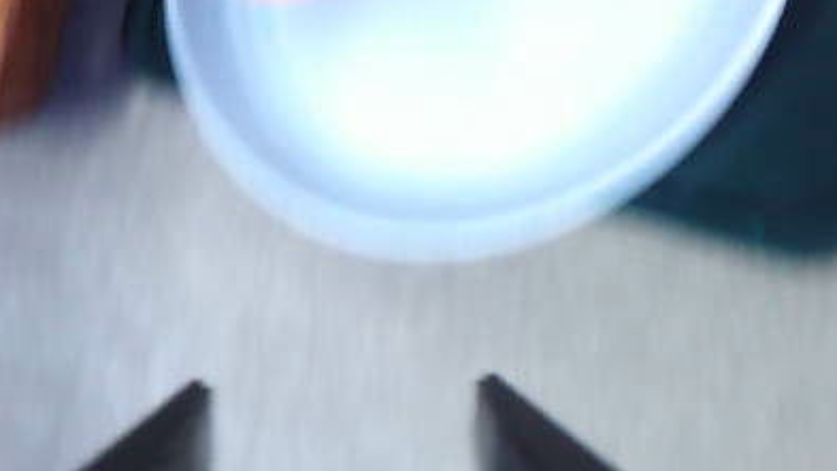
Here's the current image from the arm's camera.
Ignoring sideways offset, the plate located at [554, 77] is ahead of the fingertips along the gripper's axis by 0.177m.
Relative to the jaws, the side-to-side position of the plate located at [554, 77] is 0.065m right.
